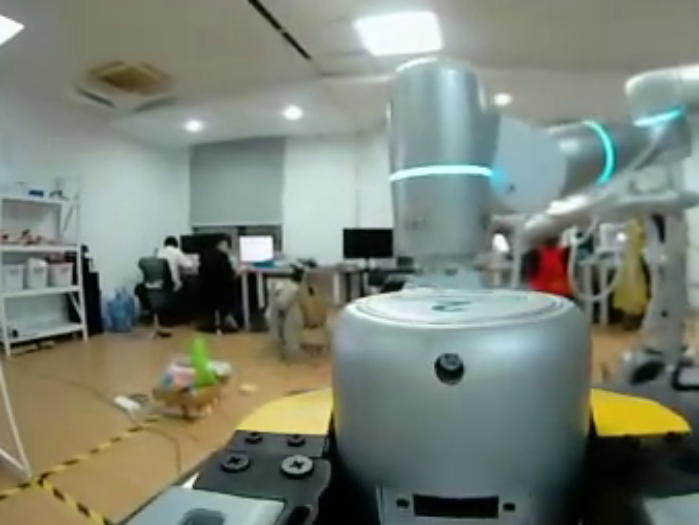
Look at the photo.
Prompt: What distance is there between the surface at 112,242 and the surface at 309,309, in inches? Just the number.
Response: 117

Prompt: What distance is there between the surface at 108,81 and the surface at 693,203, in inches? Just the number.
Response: 191

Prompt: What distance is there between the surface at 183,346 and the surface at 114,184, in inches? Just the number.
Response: 88

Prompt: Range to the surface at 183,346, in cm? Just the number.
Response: 432

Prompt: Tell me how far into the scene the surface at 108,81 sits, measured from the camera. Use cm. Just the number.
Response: 368

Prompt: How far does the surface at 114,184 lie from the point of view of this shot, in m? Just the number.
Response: 4.94

